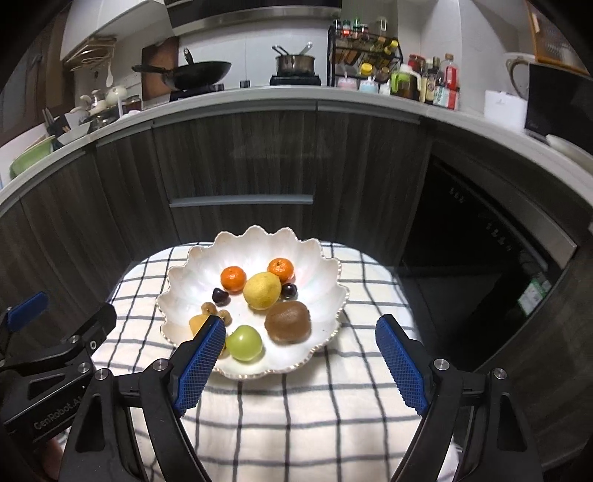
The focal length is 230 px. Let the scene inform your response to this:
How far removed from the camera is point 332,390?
0.264 meters

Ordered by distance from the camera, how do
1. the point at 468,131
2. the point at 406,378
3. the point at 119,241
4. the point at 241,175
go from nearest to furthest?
the point at 406,378, the point at 468,131, the point at 241,175, the point at 119,241

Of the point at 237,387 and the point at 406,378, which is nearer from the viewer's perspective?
the point at 406,378

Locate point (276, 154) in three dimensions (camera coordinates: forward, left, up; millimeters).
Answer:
(712, 78, 340)

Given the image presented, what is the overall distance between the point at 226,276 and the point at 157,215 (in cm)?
72.7

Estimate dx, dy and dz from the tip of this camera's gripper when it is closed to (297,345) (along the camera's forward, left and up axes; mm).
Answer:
(177, 5, -91)

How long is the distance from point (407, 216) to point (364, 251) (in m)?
0.241

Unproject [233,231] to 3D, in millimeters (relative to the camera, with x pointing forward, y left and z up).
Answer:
(911, 274, 100)

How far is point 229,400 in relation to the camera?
0.249 m

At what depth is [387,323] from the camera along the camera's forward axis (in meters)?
0.101

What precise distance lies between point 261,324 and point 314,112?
2.069ft

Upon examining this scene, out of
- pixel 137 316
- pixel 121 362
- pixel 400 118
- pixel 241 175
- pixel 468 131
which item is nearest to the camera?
pixel 121 362

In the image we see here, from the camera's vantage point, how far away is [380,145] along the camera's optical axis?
678mm

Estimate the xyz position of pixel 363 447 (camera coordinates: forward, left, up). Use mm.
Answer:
(197, -78, -234)

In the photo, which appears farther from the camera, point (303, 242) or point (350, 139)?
point (350, 139)

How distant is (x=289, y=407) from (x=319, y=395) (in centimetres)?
4.3

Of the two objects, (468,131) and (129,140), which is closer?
(468,131)

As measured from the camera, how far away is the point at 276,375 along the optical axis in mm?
282

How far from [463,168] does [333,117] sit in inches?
16.58

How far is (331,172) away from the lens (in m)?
0.750

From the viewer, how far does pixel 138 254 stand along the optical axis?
1002 mm

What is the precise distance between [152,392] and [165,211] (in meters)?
0.975

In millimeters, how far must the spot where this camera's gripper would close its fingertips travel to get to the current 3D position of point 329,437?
206

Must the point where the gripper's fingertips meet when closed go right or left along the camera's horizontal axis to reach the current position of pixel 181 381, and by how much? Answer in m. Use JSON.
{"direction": "left", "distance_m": 0.044}

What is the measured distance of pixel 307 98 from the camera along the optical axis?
1.889ft

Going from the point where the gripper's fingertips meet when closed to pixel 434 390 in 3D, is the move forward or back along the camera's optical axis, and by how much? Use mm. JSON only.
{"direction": "back", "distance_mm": 69}

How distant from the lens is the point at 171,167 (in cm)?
72.1
